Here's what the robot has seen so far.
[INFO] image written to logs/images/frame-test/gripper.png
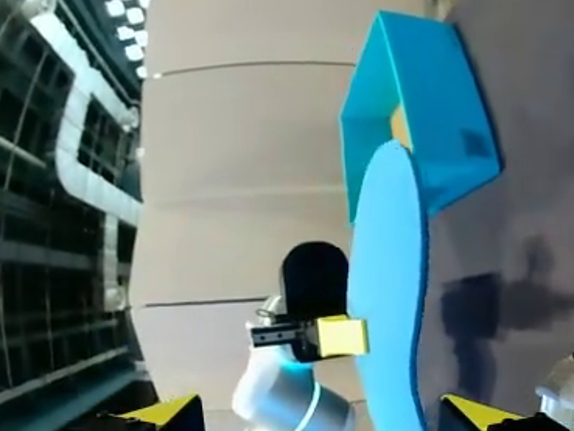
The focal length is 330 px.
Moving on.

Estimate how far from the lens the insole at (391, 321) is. Roughly 16.0 centimetres
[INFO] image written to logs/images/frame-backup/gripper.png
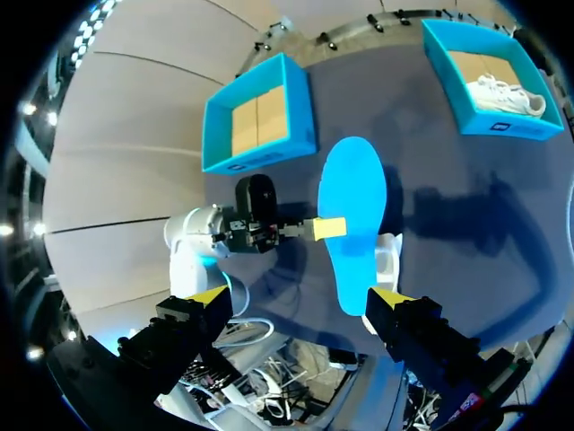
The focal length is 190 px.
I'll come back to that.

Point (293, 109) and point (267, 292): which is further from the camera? Point (267, 292)
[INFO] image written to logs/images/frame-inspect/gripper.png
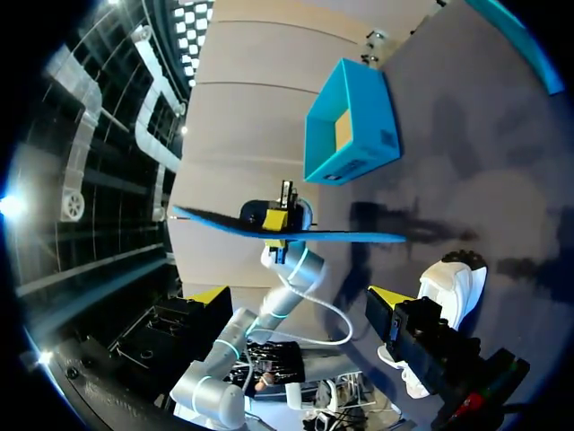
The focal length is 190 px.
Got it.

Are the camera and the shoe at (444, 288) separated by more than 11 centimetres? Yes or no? Yes
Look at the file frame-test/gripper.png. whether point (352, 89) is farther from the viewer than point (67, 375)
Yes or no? No
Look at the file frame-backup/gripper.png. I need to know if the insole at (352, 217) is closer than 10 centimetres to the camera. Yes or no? No
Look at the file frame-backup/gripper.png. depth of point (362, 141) Roughly 22.2 centimetres
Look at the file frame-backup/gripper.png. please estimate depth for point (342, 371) Roughly 138.5 centimetres
